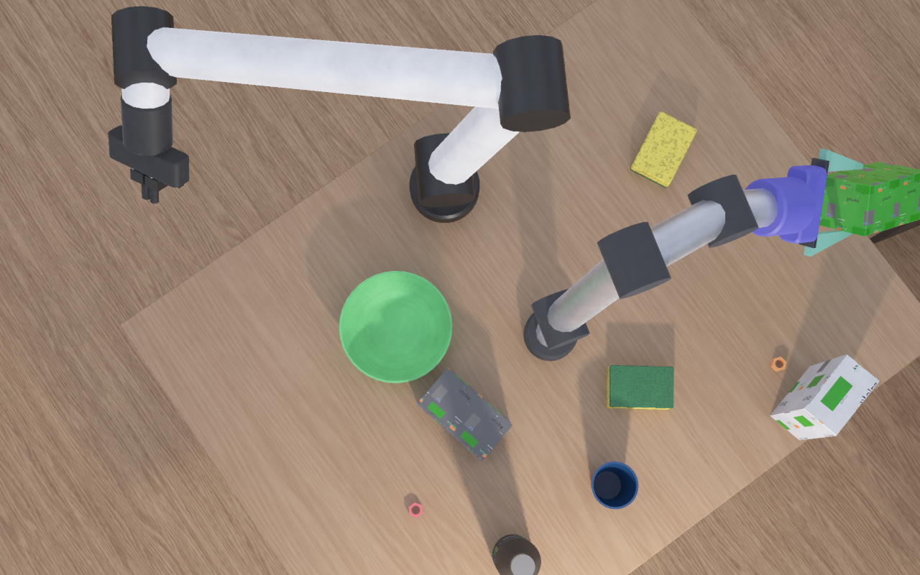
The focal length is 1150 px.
need distance the bowl near 395,326 to the point at 809,442
Answer in centimetres. Roughly is fine. Just the number.
127

need distance the box near 871,198 to the sponge near 663,149
Answer in centimetres. Roughly is fine. Just the number.
39

need distance the point at 26,110 to the point at 136,71
Answer in centimetres. Roughly is fine. Just the number.
138

need distance the point at 188,108 to the point at 698,326
Answer in centimetres. Roughly is fine. Just the number.
147

need distance the point at 121,16 to the point at 499,157
Answer in centimetres. Roughly is fine. Just the number.
59

The box near 871,198: more than 200 centimeters from the lens or not?
no

which of the bowl near 395,326 and the point at 809,442 does the camera see from farther away
point at 809,442

Which one is closer to the lens, the point at 121,16 or the point at 26,110, in this image?
point at 121,16

